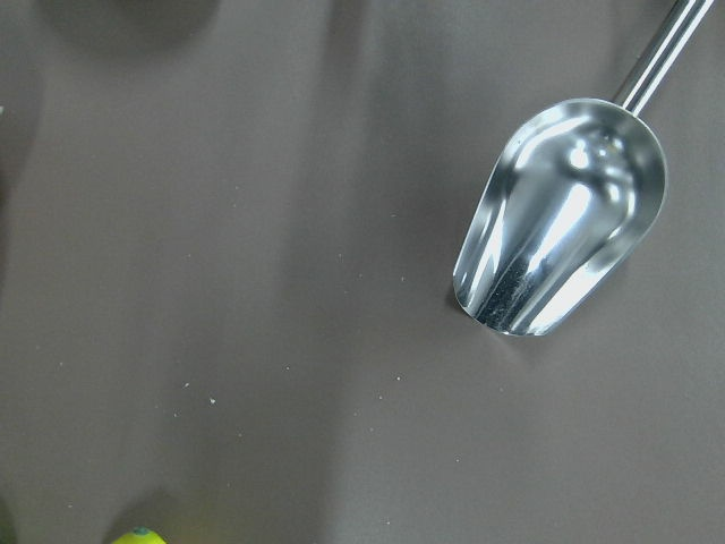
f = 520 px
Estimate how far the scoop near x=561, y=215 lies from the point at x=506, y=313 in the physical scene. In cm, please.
6.8 centimetres
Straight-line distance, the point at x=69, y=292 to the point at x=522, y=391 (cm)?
29.6 centimetres
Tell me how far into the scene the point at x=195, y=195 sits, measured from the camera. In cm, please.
34.7 centimetres
